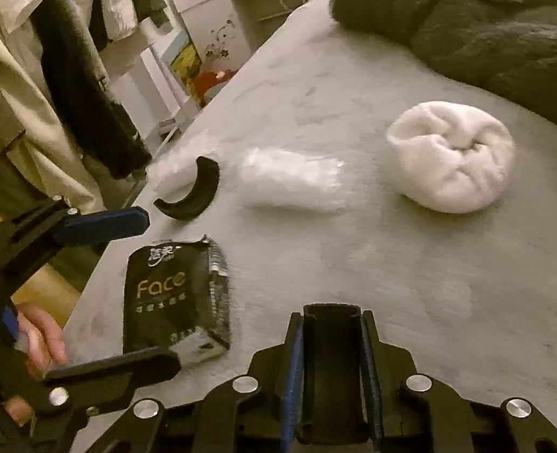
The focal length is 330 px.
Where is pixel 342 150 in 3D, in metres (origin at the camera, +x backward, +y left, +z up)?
(-0.218, -0.042, 0.052)

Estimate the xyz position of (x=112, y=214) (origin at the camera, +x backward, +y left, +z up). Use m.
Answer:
(-0.175, 0.097, 0.007)

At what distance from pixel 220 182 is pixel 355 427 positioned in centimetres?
19.7

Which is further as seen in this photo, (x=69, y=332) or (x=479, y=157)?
(x=69, y=332)

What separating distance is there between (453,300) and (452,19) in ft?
0.845

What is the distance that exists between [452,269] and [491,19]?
249mm

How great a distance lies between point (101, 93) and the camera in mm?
627

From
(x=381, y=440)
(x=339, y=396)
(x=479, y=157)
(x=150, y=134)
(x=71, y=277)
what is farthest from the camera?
(x=150, y=134)

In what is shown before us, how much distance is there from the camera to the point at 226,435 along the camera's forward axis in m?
0.060

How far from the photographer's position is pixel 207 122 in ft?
1.180

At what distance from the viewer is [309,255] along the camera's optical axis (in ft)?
0.544

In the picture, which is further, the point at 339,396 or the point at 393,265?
the point at 393,265

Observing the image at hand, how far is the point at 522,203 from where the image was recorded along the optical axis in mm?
133

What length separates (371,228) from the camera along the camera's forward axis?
6.40 inches

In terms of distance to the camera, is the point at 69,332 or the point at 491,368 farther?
the point at 69,332

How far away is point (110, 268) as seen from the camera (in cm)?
23.0

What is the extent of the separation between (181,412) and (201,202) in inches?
6.69

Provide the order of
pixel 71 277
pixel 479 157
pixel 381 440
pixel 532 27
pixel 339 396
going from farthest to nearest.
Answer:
pixel 71 277 > pixel 532 27 > pixel 479 157 > pixel 339 396 > pixel 381 440

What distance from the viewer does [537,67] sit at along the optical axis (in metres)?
0.152

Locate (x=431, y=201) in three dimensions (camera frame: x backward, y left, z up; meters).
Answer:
(-0.139, -0.069, 0.012)

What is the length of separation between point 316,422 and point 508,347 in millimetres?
77

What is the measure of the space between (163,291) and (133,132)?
2.288ft

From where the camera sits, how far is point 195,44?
5.176 ft
